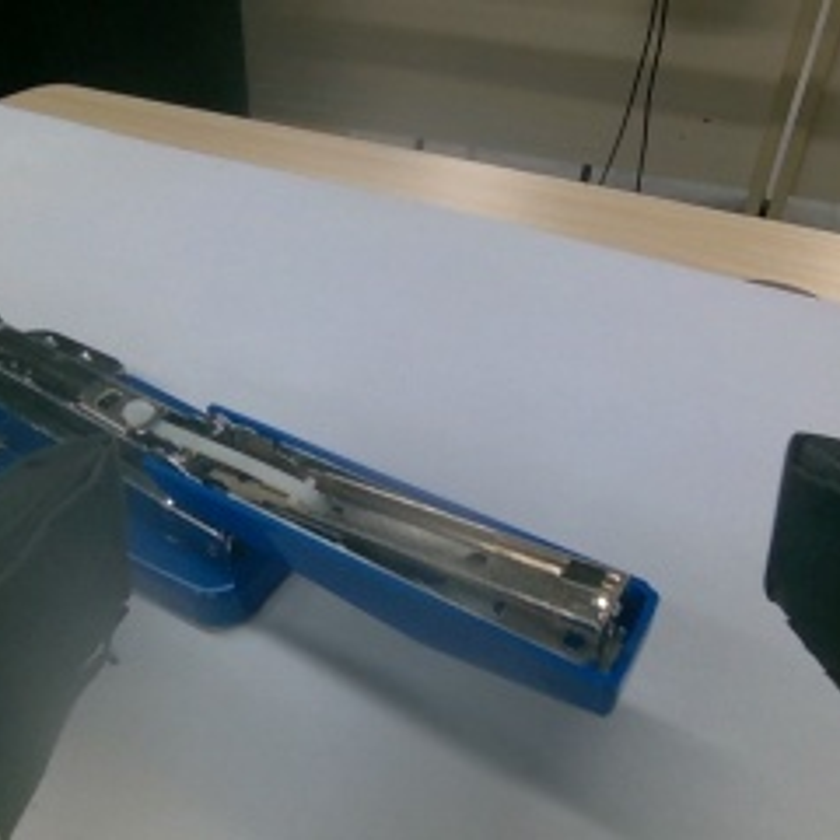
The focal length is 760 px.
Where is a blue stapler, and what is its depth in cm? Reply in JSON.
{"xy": [253, 509], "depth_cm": 16.4}
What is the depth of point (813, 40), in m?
1.135
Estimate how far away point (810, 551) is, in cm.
8.5
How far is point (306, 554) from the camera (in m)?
0.160
